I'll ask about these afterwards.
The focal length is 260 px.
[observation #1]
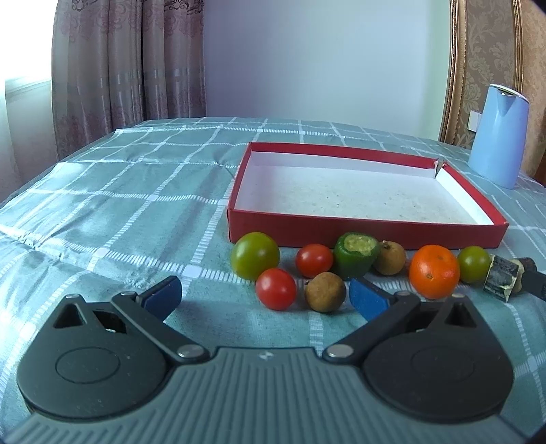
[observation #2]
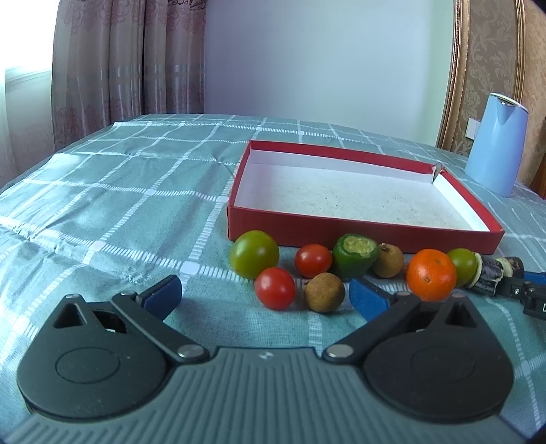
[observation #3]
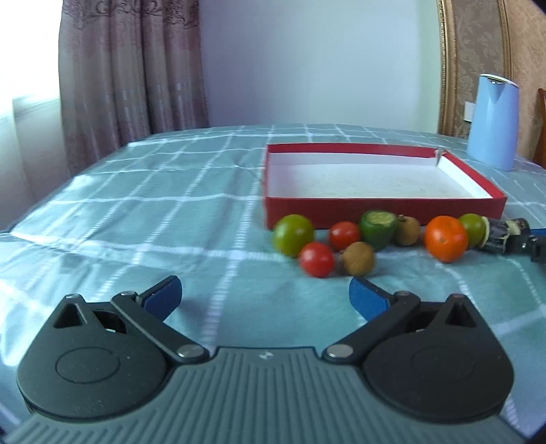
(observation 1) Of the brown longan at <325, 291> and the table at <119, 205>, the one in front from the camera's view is the brown longan.
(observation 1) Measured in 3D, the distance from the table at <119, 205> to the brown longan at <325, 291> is 24.3 centimetres.
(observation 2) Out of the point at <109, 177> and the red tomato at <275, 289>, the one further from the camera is the point at <109, 177>.
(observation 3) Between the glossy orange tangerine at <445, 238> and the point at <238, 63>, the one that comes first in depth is the glossy orange tangerine at <445, 238>.
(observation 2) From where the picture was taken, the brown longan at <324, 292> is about 15.1 centimetres away.
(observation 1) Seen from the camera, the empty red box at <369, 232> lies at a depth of 19.9 centimetres.
